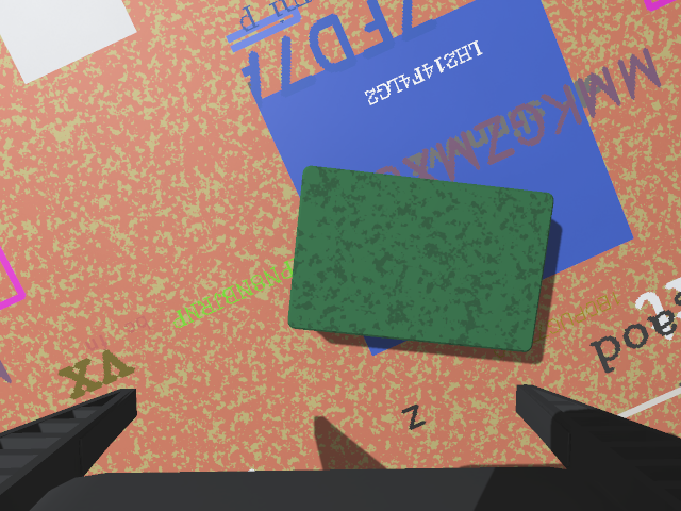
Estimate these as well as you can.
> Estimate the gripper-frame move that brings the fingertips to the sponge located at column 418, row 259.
36 mm right; 34 mm up; 59 mm forward
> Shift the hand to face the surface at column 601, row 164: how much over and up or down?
124 mm right; 74 mm up
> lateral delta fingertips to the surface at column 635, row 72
138 mm right
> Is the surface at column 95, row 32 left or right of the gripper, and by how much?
100 mm left
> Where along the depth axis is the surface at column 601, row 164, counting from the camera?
216 mm
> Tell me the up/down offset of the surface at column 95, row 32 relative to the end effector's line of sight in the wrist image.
129 mm up
